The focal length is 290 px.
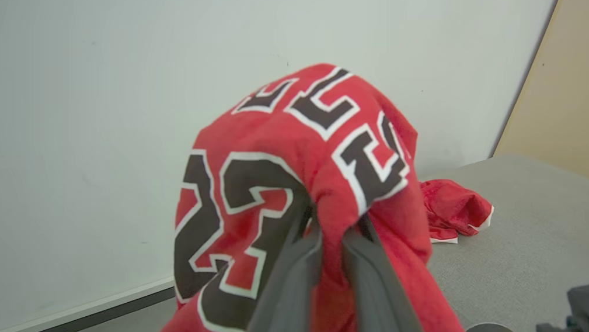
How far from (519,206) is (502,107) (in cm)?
101.5

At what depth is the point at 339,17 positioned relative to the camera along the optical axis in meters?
0.691

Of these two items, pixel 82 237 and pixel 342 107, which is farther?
pixel 82 237

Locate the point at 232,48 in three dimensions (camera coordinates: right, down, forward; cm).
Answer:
(-12.3, -23.9, 59.9)

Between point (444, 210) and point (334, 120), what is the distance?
0.496m

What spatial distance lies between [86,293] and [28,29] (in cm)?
52.3

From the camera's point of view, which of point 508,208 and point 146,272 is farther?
point 146,272

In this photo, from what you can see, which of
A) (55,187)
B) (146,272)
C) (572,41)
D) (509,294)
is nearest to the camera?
(509,294)

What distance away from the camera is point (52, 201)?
54.2 cm

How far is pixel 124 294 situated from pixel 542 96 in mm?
1804

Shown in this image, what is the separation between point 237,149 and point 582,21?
5.601 ft

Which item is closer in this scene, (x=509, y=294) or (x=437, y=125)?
(x=509, y=294)

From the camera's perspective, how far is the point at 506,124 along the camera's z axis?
1.504 meters

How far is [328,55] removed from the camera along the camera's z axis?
2.360 ft

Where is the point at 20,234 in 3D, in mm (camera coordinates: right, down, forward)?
(-492, 124, 535)

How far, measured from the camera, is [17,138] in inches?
18.95

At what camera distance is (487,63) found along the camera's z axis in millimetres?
1127

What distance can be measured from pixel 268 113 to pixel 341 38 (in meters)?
0.687

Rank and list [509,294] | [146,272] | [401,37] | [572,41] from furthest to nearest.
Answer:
[572,41] > [401,37] > [146,272] > [509,294]

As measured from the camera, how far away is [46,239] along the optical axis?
1.840 feet

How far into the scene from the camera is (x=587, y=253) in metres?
0.488

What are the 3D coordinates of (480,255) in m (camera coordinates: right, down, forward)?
(0.343, 0.165, 0.481)

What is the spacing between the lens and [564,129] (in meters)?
1.187
